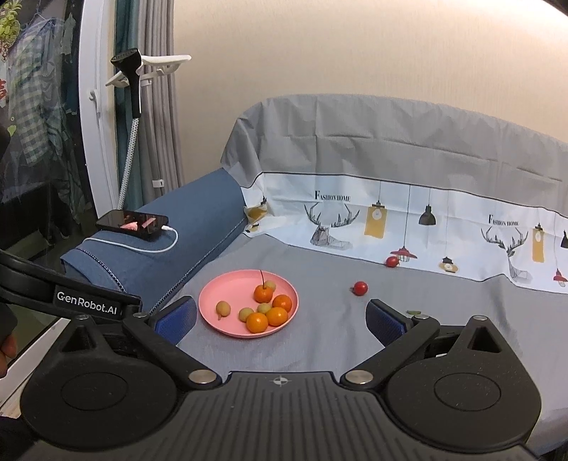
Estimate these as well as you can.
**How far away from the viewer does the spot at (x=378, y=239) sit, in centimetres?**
75.8 cm, roughly.

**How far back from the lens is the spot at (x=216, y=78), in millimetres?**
967 mm, roughly.

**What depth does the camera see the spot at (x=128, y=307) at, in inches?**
It's 5.1 in away.

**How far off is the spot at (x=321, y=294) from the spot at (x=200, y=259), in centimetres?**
The distance is about 29.0 cm.

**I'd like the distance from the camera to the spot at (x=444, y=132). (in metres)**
That's 0.684 m.

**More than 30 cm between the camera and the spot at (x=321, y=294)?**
yes

